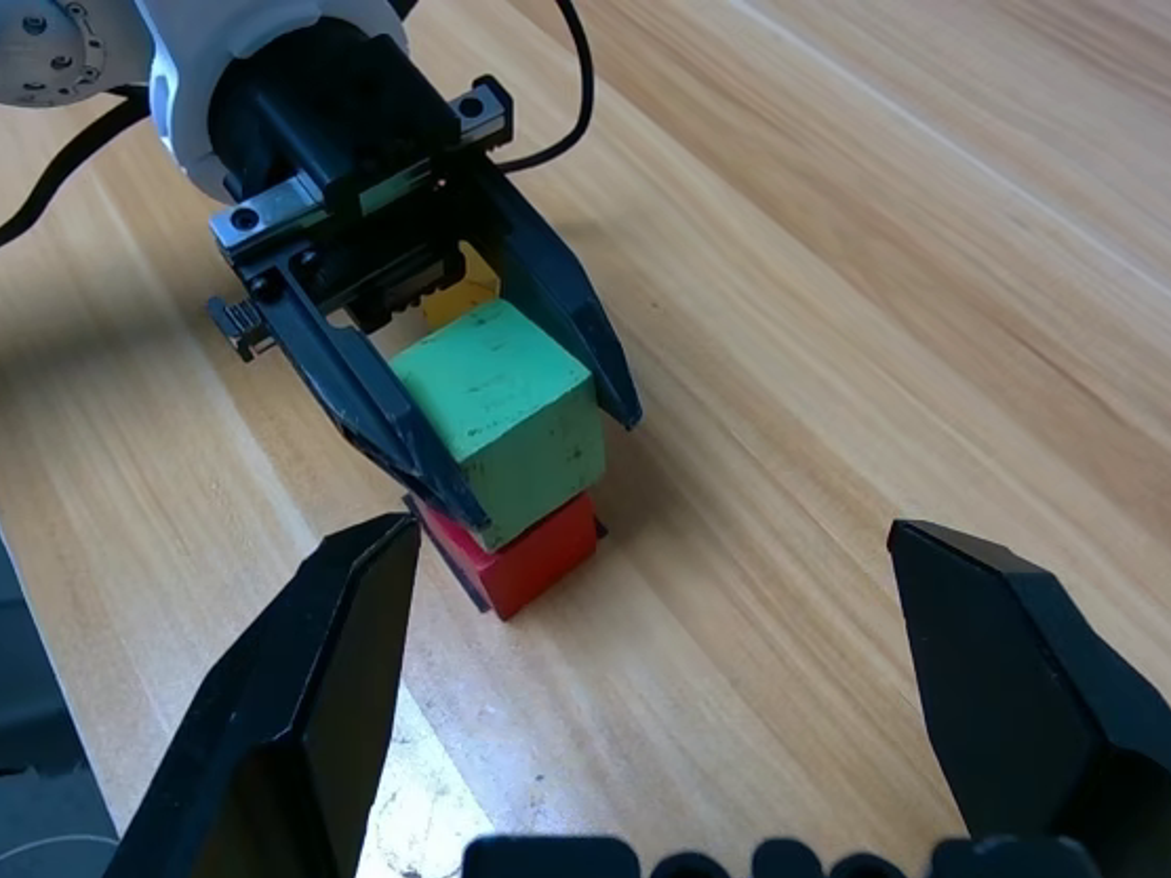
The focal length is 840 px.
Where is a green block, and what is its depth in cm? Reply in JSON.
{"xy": [502, 413], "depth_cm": 19.9}
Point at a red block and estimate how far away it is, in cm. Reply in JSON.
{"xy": [542, 561], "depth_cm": 25.3}
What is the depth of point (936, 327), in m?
0.308
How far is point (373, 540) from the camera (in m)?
0.112
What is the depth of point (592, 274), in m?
0.338
